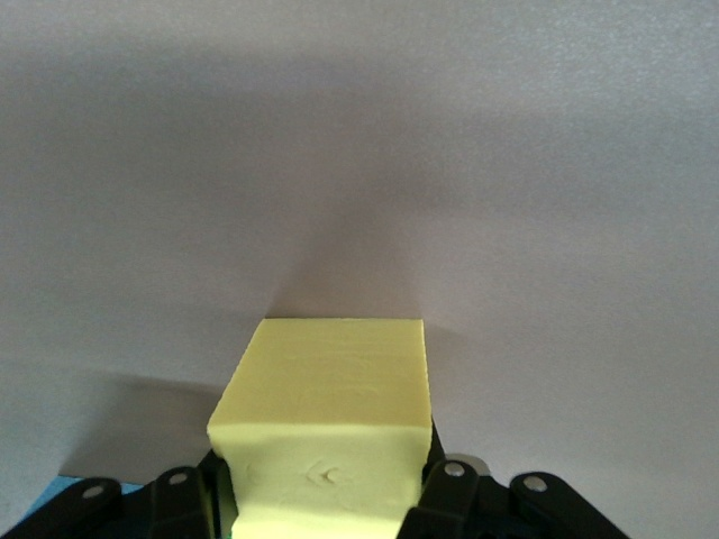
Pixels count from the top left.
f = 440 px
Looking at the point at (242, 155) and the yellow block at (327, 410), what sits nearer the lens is the yellow block at (327, 410).
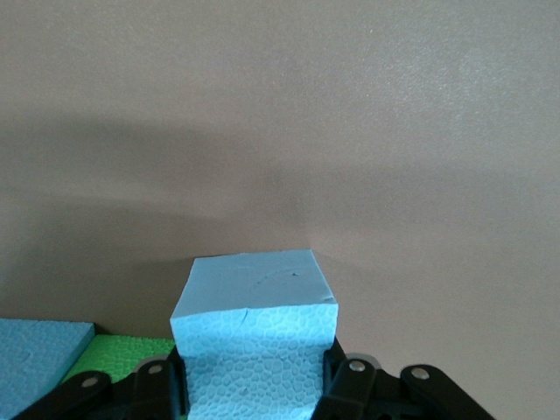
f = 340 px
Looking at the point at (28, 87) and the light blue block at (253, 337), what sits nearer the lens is the light blue block at (253, 337).
